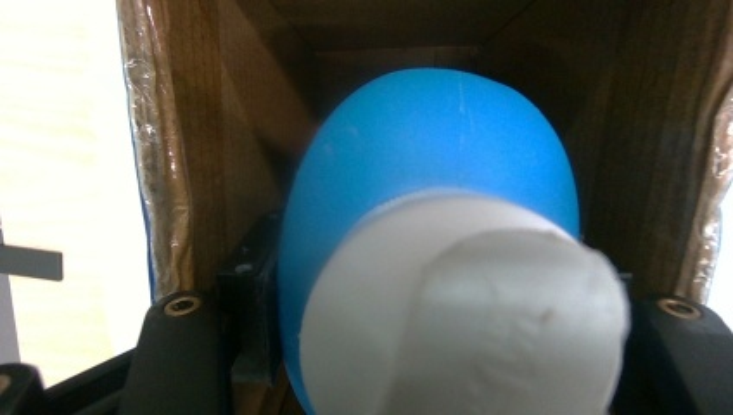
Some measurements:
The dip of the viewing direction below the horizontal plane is 77°.
